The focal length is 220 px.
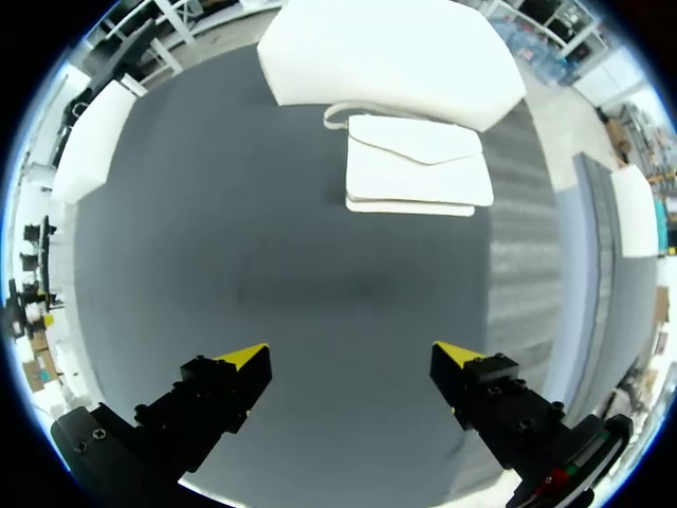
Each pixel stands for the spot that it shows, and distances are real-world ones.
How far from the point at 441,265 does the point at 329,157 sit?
232mm

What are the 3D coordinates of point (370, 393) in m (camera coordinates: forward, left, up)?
(0.310, -0.033, -0.206)

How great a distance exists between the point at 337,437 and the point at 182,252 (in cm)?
42.2

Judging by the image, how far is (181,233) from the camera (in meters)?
0.307

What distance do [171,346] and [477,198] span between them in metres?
0.566

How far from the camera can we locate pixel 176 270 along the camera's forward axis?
1.007 ft

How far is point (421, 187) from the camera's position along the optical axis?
24.9cm

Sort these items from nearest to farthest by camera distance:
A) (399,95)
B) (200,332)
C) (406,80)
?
(406,80) < (399,95) < (200,332)

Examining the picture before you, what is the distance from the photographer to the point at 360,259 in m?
0.311

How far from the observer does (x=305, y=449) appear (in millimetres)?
308

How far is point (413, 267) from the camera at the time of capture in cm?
31.2

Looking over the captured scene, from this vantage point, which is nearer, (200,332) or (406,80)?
(406,80)

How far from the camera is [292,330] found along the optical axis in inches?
12.17

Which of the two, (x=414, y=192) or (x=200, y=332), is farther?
(x=200, y=332)

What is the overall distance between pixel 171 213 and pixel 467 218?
50.9 centimetres

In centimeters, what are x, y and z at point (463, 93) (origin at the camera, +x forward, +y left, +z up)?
(23.3, -17.2, 25.5)

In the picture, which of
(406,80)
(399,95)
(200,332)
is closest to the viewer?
(406,80)

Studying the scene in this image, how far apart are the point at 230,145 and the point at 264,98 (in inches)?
4.36

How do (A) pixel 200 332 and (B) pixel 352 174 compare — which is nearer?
(B) pixel 352 174

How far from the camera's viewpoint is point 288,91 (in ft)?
0.883

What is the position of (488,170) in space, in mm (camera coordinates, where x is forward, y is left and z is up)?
(314, -241, 160)

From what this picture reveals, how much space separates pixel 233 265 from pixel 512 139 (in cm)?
56.9

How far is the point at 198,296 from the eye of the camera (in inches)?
12.10
